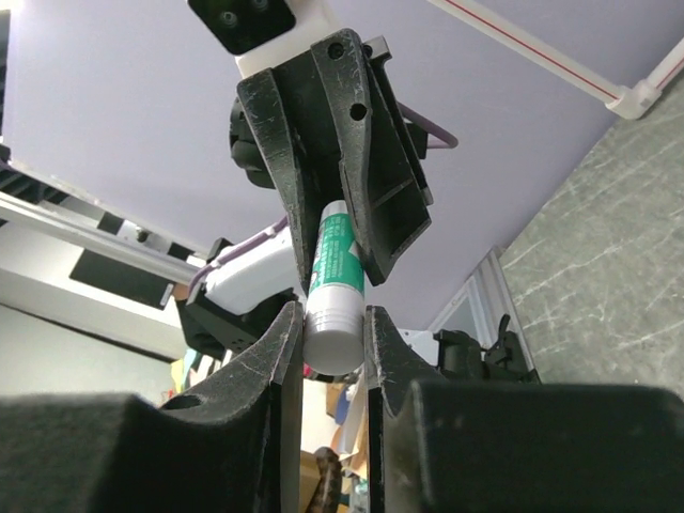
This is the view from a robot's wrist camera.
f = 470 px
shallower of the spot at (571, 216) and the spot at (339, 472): The spot at (571, 216)
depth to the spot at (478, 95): 0.68 meters
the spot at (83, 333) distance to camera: 3.46 meters
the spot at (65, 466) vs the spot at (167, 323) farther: The spot at (167, 323)
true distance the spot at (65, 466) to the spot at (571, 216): 0.74 meters
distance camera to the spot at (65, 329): 3.44 meters
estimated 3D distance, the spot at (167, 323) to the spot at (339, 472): 2.17 meters
